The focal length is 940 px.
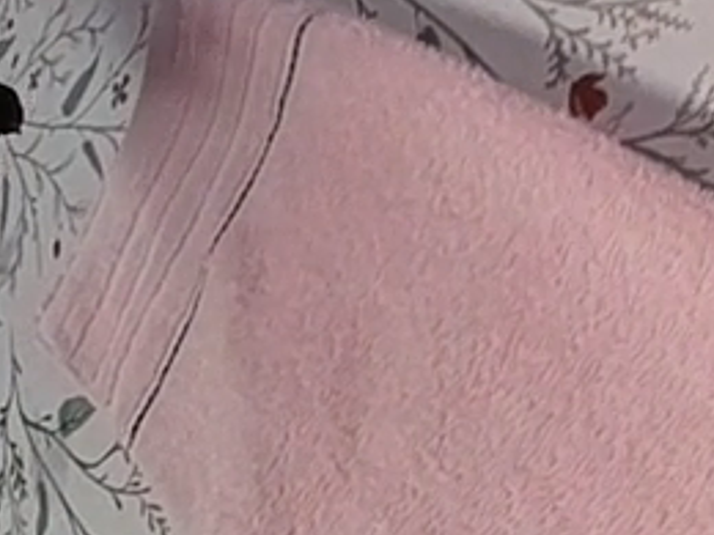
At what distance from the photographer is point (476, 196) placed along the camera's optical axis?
0.680 feet

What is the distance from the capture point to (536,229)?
0.195 m

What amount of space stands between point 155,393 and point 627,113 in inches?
6.22

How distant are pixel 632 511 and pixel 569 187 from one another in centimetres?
6.7

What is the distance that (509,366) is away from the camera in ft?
0.632

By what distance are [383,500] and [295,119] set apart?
0.108m

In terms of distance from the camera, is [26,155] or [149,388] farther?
[26,155]

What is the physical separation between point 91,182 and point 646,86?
0.761 feet

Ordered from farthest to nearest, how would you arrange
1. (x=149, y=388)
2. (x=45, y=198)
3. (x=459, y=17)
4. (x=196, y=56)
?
(x=45, y=198) → (x=196, y=56) → (x=149, y=388) → (x=459, y=17)

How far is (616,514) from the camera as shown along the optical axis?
169 millimetres

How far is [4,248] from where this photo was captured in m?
0.405

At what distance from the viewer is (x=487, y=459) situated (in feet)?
0.626

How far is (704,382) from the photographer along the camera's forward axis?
6.43 inches

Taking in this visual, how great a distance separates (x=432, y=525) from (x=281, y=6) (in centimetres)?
15.3

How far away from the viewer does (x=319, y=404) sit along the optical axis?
226 mm

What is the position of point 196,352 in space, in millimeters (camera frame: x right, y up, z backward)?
(-46, -24, -263)

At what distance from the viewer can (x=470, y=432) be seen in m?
0.195

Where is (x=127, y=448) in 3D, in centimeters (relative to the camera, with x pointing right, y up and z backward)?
(-7.2, -5.7, -28.5)

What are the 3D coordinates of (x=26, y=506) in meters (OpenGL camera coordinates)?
(-0.131, -0.094, -0.347)

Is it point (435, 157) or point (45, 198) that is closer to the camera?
point (435, 157)

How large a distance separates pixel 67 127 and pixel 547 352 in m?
0.267

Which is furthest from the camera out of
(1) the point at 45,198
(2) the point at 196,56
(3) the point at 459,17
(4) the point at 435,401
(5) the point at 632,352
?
(1) the point at 45,198

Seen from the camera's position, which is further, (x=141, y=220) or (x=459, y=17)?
(x=141, y=220)
